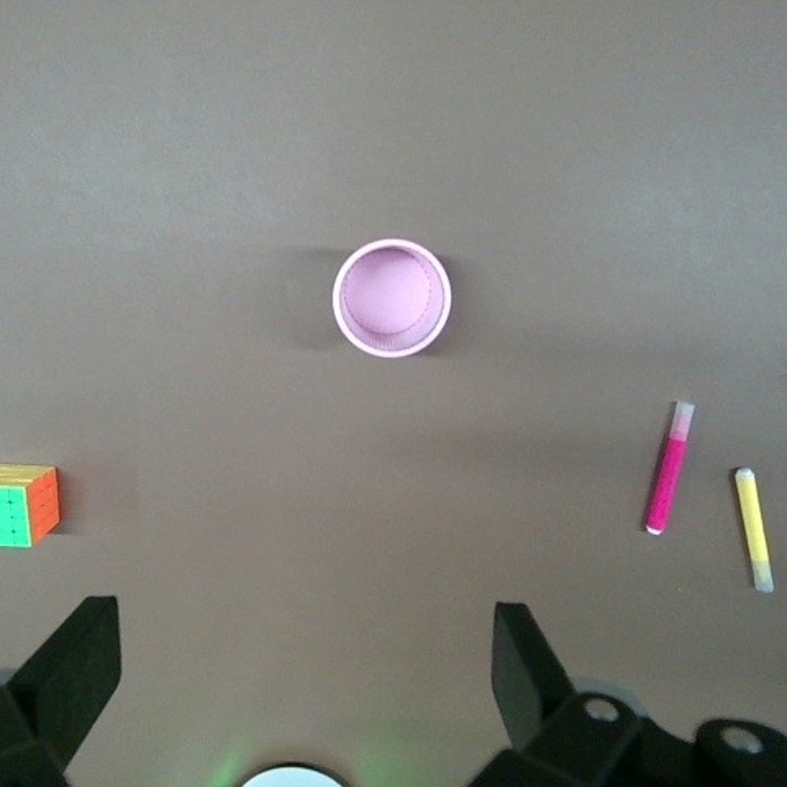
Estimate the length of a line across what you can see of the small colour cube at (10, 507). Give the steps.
Real size ≈ 7.9 cm
Edges: (10, 464), (10, 546)
Size in the image = 546 − 464 = 82 px
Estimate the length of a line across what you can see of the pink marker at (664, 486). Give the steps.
Real size ≈ 13.2 cm
Edges: (653, 534), (686, 402)
Size in the image = √((686 − 653)² + (534 − 402)²) = 136 px
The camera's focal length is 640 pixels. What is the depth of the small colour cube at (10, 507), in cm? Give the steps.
Depth = focal length × real size / size in the image = 640 × 7.9 / 82 = 61.7 cm
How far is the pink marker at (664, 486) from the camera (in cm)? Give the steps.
Depth = focal length × real size / size in the image = 640 × 13.2 / 136 = 62.1 cm
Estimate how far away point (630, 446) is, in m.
0.609
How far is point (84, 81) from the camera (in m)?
0.545
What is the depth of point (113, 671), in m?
0.154
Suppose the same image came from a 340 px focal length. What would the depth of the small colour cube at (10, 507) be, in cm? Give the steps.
Depth = focal length × real size / size in the image = 340 × 7.9 / 82 = 32.8 cm
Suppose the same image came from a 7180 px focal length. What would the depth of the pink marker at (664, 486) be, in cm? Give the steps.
Depth = focal length × real size / size in the image = 7180 × 13.2 / 136 = 696.9 cm
